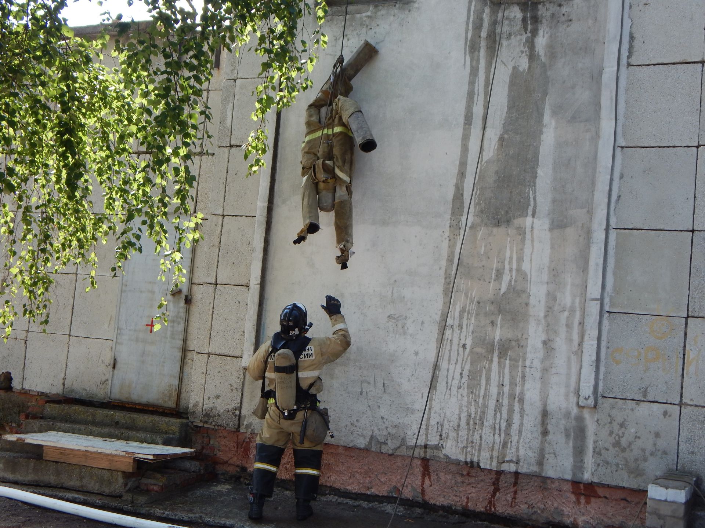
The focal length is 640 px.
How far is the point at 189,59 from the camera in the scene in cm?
510

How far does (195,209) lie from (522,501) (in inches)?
178

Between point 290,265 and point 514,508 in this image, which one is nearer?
point 514,508

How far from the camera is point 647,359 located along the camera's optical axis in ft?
16.7

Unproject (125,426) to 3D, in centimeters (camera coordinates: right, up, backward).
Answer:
(-236, -169, -666)

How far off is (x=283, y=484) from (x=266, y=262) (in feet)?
7.04

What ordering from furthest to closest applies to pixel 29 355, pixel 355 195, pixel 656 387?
pixel 29 355 → pixel 355 195 → pixel 656 387

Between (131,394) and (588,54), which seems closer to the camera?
(588,54)

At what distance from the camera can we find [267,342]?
5660 millimetres

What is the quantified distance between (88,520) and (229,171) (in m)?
3.49

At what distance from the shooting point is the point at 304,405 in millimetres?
5406

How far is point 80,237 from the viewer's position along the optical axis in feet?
19.7

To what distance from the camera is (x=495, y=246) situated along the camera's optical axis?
5.61 metres

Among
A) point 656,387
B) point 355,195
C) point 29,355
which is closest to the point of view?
point 656,387

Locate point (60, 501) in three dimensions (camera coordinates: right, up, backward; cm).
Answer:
(-240, -195, -526)

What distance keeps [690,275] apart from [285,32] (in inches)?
147

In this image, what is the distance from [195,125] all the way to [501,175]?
2638 millimetres

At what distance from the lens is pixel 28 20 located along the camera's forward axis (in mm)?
4699

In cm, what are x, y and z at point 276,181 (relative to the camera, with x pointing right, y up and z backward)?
(-76, 83, -643)

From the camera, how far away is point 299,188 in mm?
6316

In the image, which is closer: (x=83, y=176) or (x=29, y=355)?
(x=83, y=176)

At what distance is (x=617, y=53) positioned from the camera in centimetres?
536

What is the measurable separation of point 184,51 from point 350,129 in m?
1.75
